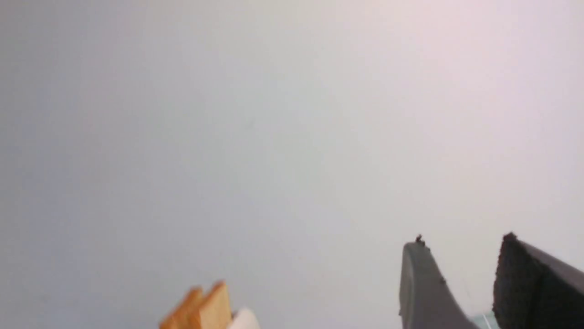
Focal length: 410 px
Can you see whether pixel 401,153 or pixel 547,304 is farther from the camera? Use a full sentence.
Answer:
Given pixel 401,153 and pixel 547,304, the farther one from the lens is pixel 401,153.
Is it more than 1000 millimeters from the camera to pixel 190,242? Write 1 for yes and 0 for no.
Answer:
0
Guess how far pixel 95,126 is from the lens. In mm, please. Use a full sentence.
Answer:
The distance from the camera to pixel 95,126 is 717 millimeters.
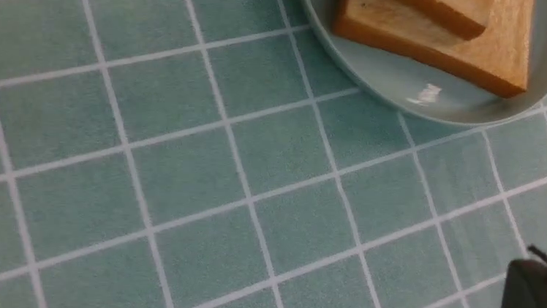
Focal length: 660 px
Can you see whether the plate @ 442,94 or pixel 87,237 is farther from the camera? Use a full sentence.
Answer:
Given the plate @ 442,94 and pixel 87,237, the farther one from the lens is the plate @ 442,94.
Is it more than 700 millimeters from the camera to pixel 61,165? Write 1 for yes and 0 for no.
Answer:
0
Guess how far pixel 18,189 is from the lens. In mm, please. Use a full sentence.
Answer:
The distance from the camera to pixel 18,189 is 273 millimeters.
